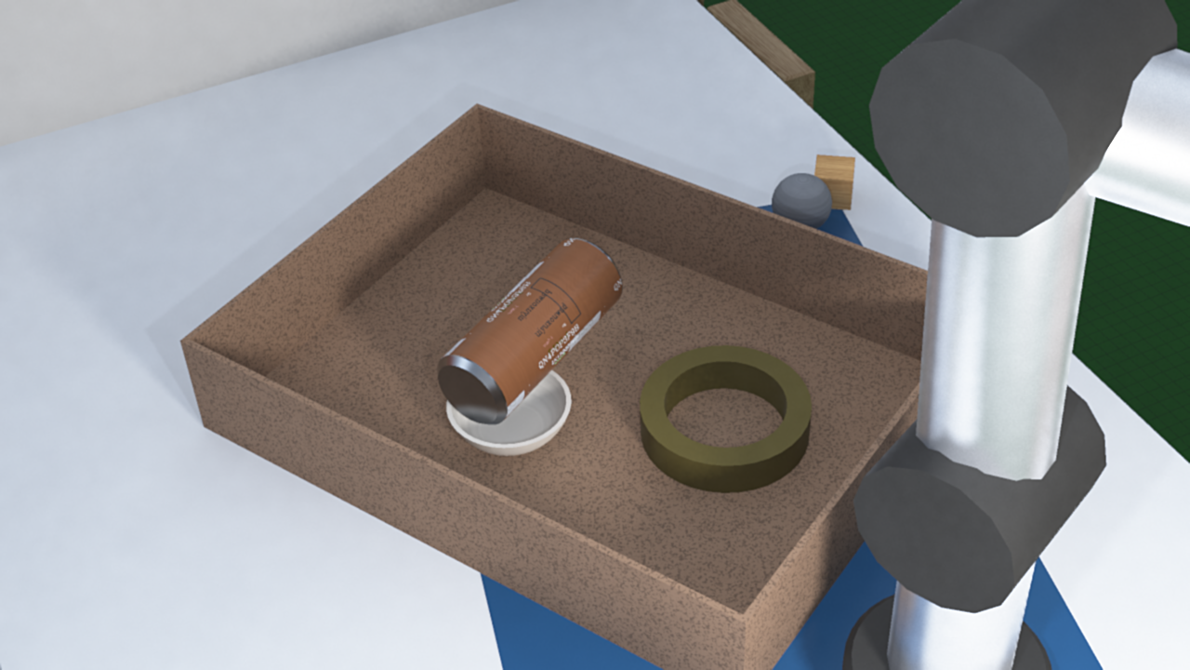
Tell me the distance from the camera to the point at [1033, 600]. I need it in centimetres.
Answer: 93.2 centimetres
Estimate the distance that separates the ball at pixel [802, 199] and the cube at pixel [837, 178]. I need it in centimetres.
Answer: 4.6 centimetres
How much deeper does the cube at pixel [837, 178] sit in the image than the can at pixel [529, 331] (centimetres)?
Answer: 18.4 centimetres
